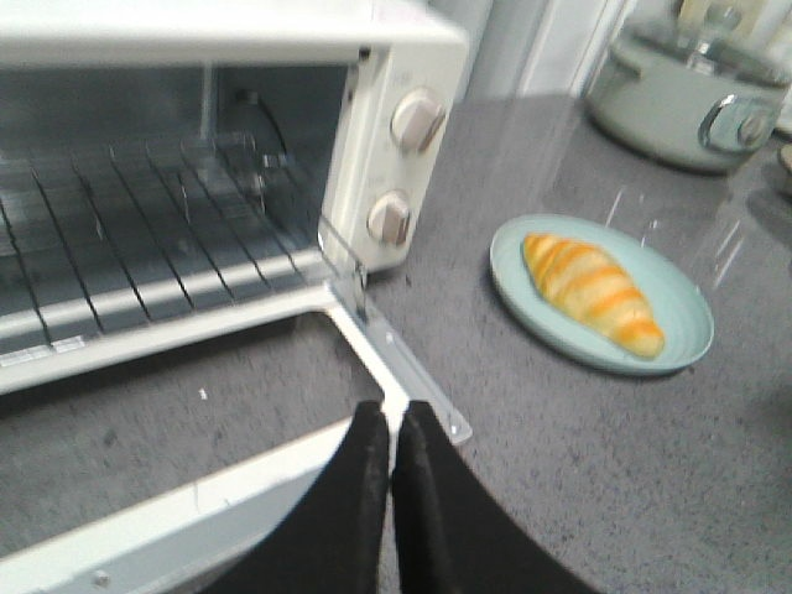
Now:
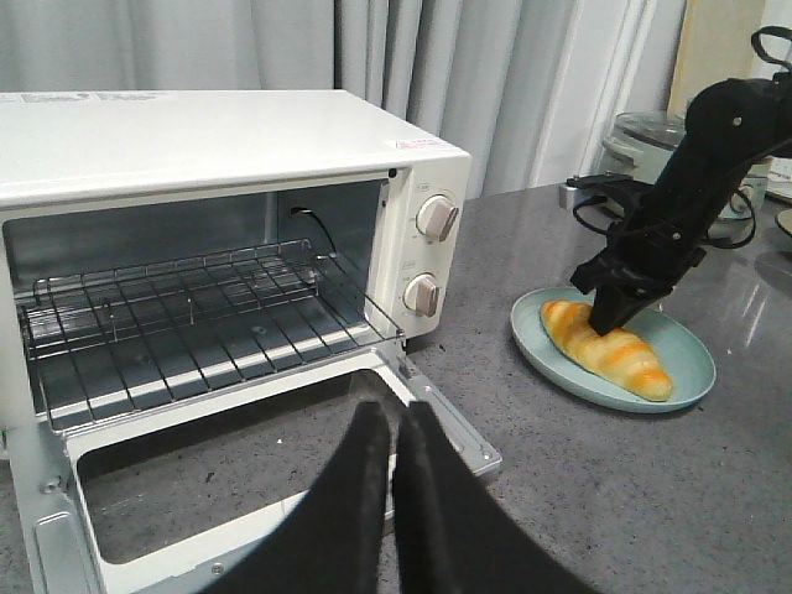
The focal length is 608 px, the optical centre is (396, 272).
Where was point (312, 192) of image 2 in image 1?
[260, 76]
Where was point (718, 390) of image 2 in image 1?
[711, 349]
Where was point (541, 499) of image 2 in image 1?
[512, 476]
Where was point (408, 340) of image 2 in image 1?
[370, 275]
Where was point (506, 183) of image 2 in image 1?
[493, 86]
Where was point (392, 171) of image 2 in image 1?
[364, 52]
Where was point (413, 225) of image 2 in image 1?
[387, 129]
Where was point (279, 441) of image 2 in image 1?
[202, 393]
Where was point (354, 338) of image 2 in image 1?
[301, 271]
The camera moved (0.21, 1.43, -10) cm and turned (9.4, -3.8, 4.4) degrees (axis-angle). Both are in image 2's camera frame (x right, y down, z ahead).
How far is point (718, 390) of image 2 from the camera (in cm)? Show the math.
In image 1: (711, 349)
Lens distortion: small
Without the rotation = (711, 349) rotated by (-9.4, 3.8, -4.4) degrees = (785, 430)
Parallax in x = 785 - 718 = 67 px
Pixels from centre = 785 - 396 = 389 px
Depth = (focal length × move right - pixels from centre × move ahead) / parallax = (608 × 0.21 - 389 × (-10)) / 67 = (127.68 - (-3890)) / 67 = 4017.68 / 67 = 60.0 cm
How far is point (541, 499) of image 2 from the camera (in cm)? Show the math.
In image 1: (512, 476)
Lens distortion: small
Without the rotation = (512, 476) rotated by (-9.4, 3.8, -4.4) degrees = (585, 587)
Parallax in y = 587 - 499 = 88 px
Pixels from centre = 587 - 272 = 315 px
Depth = (focal length × move down - pixels from centre × move ahead) / parallax = (608 × 1.43 - 315 × (-10)) / 88 = (869.44 - (-3150)) / 88 = 4019.44 / 88 = 45.7 cm
